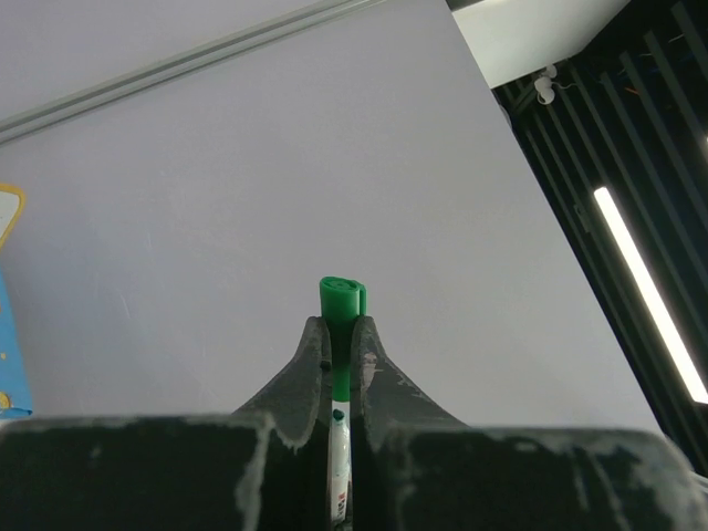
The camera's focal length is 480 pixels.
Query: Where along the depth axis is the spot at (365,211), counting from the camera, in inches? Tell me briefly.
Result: The range from the camera to the spot at (365,211) is 32.7 inches.
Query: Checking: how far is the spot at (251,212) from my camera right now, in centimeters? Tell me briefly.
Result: The spot at (251,212) sits 82.9 centimeters from the camera.
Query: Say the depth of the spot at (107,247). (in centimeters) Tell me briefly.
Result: Looking through the camera, the spot at (107,247) is about 81.2 centimeters away.
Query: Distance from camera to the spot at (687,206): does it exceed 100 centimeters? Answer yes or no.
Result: Yes
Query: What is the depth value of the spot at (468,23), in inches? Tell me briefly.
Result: From the lens, the spot at (468,23) is about 48.3 inches away.
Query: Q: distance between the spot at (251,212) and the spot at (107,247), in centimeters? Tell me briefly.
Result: Going straight from the spot at (251,212) to the spot at (107,247) covers 25.2 centimeters.
